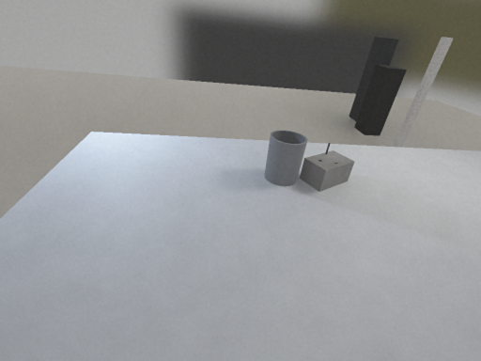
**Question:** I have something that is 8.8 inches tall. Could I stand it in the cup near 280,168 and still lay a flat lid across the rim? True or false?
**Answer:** false

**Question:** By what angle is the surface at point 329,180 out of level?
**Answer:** 90°

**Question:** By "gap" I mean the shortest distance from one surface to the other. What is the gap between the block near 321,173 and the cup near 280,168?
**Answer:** 0.3 inches

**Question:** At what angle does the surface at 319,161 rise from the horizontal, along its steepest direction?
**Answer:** 2°

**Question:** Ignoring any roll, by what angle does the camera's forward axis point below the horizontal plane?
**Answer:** 32°

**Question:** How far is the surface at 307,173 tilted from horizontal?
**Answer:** 90°

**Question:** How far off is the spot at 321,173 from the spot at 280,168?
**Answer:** 3.8 inches

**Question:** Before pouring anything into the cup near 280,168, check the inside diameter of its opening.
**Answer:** 3.0 inches

